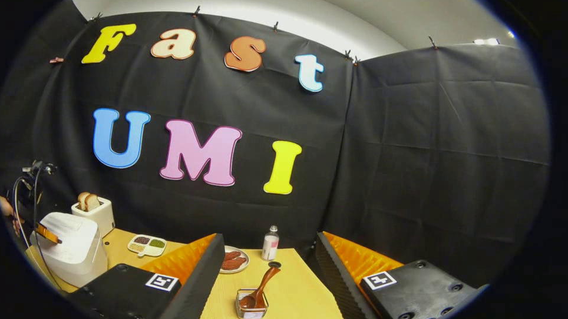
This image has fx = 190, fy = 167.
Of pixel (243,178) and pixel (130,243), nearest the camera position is pixel (130,243).
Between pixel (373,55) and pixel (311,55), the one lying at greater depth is pixel (373,55).
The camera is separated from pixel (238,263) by 62.6 cm.
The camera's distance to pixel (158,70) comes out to 66.4 cm.
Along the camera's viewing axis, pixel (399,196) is 76.7 cm out.
